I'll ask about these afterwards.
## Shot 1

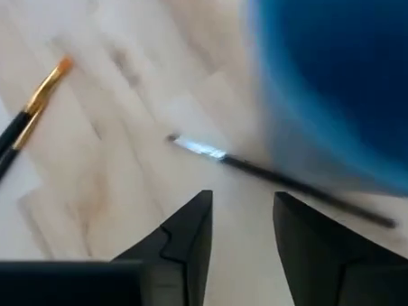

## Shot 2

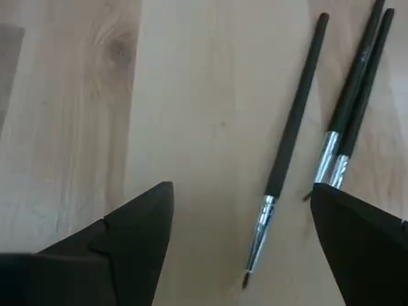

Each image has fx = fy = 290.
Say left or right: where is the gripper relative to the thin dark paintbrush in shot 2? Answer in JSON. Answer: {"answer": "left"}
